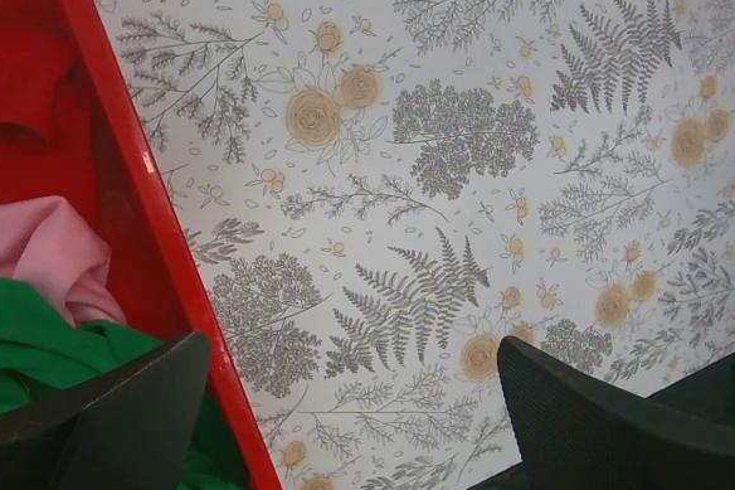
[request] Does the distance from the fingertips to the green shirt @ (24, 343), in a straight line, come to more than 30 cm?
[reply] no
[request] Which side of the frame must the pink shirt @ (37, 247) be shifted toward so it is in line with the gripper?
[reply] right
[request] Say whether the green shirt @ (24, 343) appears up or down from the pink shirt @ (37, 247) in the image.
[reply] down
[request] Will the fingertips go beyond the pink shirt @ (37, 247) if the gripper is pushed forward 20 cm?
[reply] yes
